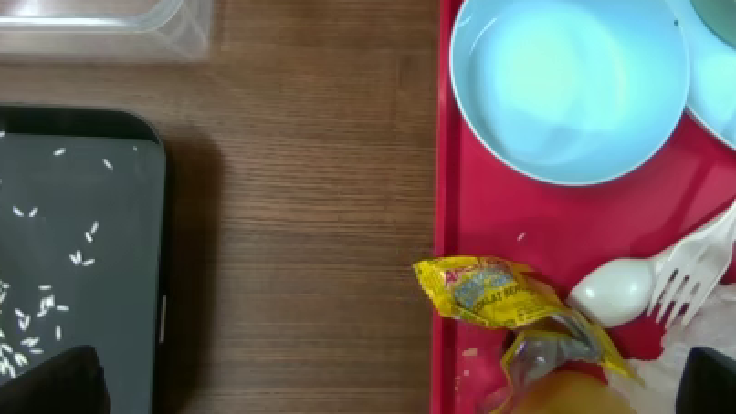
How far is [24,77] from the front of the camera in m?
0.318

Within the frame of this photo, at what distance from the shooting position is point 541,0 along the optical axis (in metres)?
0.314

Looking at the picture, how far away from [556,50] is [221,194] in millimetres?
199

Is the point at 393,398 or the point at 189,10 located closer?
the point at 189,10

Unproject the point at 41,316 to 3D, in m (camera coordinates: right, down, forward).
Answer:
(-0.168, 0.056, 0.316)

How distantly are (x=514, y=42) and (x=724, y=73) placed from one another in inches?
4.84

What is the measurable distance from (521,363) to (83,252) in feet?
0.748

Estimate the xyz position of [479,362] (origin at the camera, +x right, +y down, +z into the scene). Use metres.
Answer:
(0.060, 0.083, 0.322)

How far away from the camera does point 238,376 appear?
0.322 metres

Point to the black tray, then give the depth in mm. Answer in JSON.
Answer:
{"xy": [125, 292], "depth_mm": 317}

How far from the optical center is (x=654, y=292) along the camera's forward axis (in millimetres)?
316

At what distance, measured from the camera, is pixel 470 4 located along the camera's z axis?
11.11 inches

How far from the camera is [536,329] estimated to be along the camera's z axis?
0.288 meters

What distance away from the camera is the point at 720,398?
0.274ft

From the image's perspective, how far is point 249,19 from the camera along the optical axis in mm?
322

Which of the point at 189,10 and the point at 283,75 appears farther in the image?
the point at 283,75

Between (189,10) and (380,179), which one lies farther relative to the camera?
(380,179)
